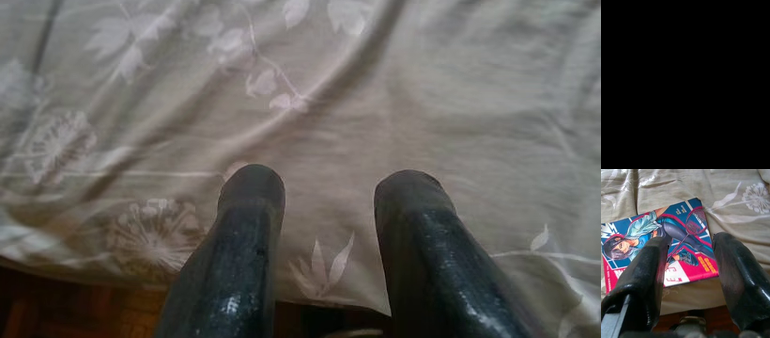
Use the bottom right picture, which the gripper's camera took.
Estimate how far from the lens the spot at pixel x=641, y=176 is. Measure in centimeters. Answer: 30.2 centimeters
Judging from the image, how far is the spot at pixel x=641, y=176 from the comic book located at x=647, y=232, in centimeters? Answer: 13.3 centimeters
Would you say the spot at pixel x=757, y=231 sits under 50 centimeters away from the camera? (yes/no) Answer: yes
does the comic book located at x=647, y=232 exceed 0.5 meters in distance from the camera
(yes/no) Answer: no
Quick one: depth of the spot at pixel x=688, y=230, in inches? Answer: 10.0 inches
